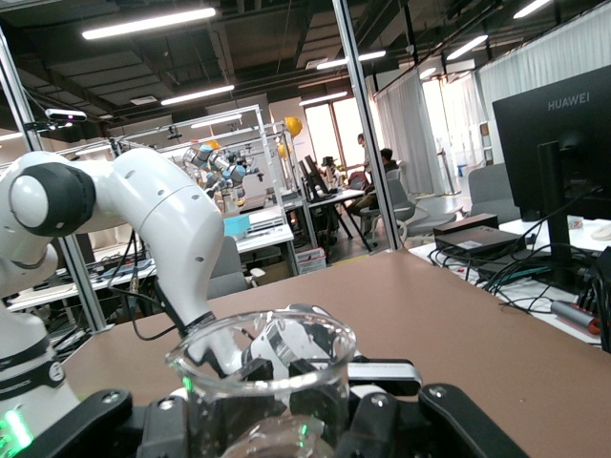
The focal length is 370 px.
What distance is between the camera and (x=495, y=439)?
85 mm

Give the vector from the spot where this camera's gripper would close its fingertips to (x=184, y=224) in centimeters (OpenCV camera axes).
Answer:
(-15.6, -6.8, 33.9)

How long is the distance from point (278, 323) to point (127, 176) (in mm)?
457

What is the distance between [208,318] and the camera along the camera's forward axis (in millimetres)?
527

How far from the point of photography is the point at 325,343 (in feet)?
0.440

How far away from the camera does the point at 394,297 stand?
99.6 cm

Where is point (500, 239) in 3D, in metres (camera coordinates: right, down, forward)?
(0.582, 0.029, 1.109)

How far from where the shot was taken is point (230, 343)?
13.6 cm

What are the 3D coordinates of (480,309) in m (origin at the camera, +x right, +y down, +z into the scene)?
(0.386, 0.177, 0.819)

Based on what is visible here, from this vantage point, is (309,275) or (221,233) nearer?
(221,233)

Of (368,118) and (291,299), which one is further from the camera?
(368,118)

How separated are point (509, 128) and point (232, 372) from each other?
1.097 meters

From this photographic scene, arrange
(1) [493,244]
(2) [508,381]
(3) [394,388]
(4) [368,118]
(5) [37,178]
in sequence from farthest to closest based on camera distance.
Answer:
(4) [368,118], (1) [493,244], (2) [508,381], (5) [37,178], (3) [394,388]

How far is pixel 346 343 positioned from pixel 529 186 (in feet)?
3.460

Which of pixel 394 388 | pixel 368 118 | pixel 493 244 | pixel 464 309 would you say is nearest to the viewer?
pixel 394 388

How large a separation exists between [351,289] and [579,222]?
814 mm

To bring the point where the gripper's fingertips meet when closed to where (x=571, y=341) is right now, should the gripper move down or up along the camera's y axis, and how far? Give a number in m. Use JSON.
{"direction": "down", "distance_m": 0.131}

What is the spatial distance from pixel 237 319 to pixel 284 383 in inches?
1.89

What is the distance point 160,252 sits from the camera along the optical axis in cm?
50.5

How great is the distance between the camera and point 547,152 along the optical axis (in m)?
0.805

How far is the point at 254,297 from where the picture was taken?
4.218 feet

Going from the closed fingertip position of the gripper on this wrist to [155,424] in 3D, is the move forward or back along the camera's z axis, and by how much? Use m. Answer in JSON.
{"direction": "back", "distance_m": 0.063}

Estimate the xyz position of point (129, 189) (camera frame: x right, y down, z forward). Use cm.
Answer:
(-24.8, -5.7, 51.1)

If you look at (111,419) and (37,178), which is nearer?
(111,419)

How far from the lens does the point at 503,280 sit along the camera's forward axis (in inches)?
35.86

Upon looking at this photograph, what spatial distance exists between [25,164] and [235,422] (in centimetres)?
55.9

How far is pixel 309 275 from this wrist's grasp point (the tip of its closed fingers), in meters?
1.234
